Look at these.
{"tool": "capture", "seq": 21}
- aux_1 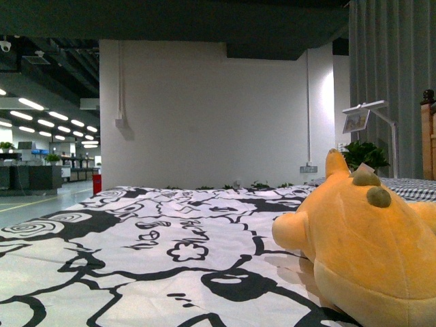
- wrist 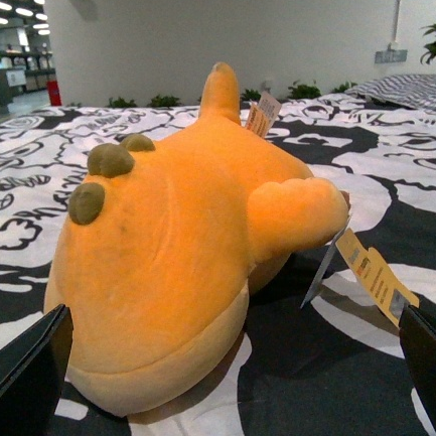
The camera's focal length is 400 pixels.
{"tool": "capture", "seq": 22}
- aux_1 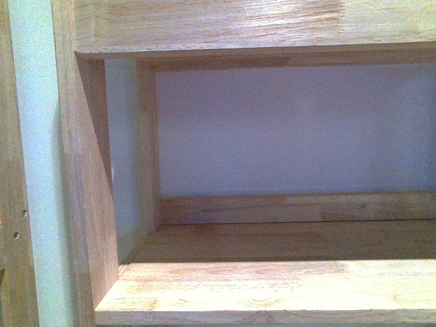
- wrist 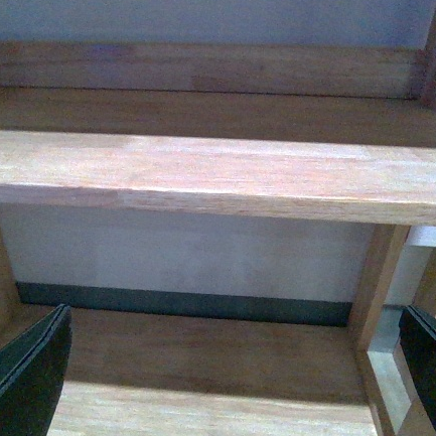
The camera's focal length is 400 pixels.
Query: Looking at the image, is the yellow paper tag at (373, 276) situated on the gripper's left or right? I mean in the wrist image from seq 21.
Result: Right, judging by the image.
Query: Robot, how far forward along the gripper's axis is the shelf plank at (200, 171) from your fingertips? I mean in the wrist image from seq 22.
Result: Looks like 20.5 cm.
